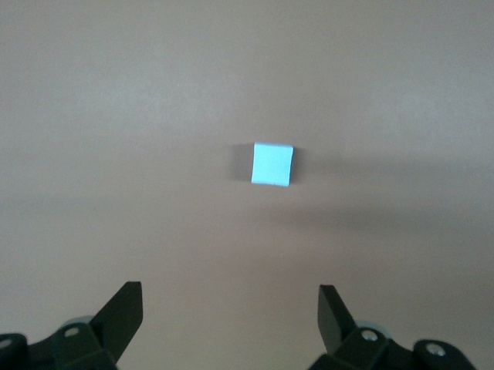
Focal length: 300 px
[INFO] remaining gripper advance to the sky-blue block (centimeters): 30.3
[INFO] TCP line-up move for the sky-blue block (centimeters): 4.4 to the right; 7.0 up
